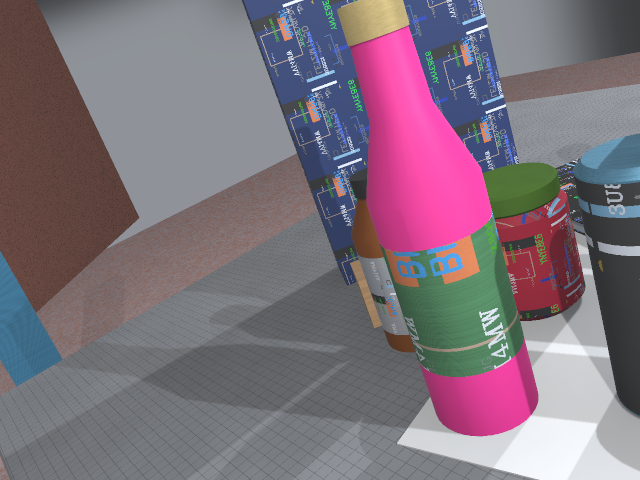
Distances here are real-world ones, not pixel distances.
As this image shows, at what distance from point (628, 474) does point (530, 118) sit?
716mm

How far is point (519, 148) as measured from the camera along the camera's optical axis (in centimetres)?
76.4

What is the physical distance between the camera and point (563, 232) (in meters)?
0.37

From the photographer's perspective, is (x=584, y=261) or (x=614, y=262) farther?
(x=584, y=261)

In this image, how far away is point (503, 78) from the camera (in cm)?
555.0

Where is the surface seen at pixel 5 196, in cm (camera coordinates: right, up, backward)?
(-199.7, 27.6, -363.2)

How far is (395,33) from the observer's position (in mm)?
256

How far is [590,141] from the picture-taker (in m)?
0.69

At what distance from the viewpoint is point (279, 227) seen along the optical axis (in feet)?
11.49

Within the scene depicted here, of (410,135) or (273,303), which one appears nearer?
(410,135)

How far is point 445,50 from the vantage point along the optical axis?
1.625 feet

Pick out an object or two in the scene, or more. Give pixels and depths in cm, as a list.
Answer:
- bottle (437, 234): 27.0 cm

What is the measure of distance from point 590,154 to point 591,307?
0.16 m

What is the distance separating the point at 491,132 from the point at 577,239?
0.401 ft

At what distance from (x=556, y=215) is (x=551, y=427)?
134mm

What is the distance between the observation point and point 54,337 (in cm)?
304.5

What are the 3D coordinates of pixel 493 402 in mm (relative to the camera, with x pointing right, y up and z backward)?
(92, -86, -302)

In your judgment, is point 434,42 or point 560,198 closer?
point 560,198
